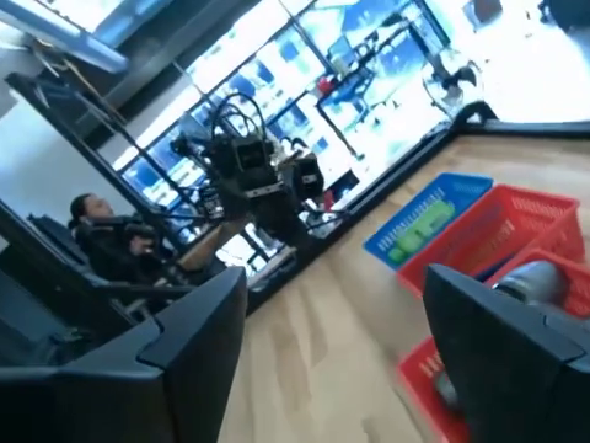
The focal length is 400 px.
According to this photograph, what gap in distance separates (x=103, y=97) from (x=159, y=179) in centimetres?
105.7

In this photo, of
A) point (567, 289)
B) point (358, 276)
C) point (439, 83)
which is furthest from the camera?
point (439, 83)

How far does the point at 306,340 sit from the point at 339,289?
0.095m

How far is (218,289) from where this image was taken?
9.0cm

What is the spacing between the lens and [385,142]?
3.742 meters

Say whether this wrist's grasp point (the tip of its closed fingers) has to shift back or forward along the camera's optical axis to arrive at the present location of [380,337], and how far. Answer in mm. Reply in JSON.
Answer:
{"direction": "forward", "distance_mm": 354}

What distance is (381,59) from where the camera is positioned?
3925 millimetres

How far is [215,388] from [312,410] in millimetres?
406

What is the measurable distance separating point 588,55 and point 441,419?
3.217 metres

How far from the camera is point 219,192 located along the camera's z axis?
0.593 m

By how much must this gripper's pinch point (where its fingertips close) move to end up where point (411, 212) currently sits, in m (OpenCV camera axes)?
(0.145, -0.031, 0.436)

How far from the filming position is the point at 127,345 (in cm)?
6.5

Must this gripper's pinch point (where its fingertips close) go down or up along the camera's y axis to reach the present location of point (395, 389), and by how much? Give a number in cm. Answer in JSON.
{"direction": "down", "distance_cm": 14.5}

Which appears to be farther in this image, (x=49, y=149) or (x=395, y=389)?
(x=49, y=149)

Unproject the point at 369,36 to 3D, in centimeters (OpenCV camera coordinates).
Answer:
(73.3, -181.9, 391.7)

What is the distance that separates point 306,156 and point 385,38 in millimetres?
3797

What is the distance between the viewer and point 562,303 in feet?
0.950

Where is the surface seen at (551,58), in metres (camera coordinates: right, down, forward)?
(1.940, -1.233, 2.956)

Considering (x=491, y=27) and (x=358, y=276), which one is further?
(x=491, y=27)

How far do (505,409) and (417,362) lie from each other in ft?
0.895

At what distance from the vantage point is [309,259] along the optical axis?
788 mm

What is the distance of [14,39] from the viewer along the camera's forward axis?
315.2 centimetres

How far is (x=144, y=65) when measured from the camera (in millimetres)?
3748

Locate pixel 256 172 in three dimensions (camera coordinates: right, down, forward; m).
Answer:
(-0.058, -0.074, 0.615)

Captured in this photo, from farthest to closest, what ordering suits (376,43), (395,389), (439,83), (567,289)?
(376,43) → (439,83) → (395,389) → (567,289)

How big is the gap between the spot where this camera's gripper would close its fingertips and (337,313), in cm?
48.0
